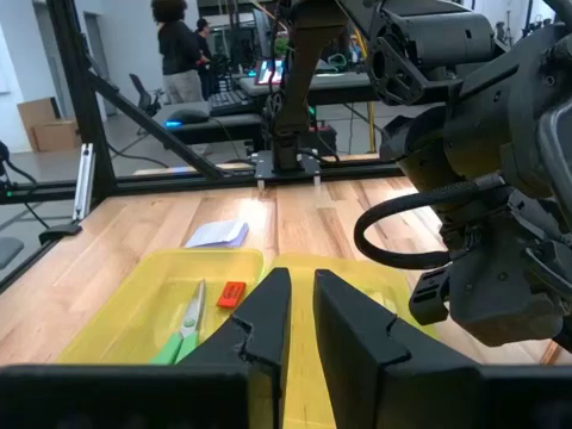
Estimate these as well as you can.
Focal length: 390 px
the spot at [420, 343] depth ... 6.4 centimetres.
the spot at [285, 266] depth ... 46.9 centimetres.
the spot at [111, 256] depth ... 51.1 centimetres.
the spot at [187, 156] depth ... 73.6 centimetres.
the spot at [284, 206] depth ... 65.2 centimetres.
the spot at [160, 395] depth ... 3.4 centimetres.
